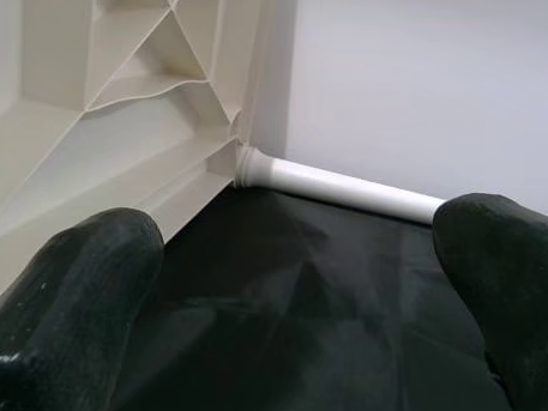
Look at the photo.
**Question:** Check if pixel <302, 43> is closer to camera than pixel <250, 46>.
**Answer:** No.

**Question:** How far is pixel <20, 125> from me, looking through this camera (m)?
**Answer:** 0.187 m.

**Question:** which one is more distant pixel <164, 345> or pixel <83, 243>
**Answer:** Pixel <164, 345>.

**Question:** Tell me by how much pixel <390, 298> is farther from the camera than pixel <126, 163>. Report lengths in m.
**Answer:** 0.115 m.

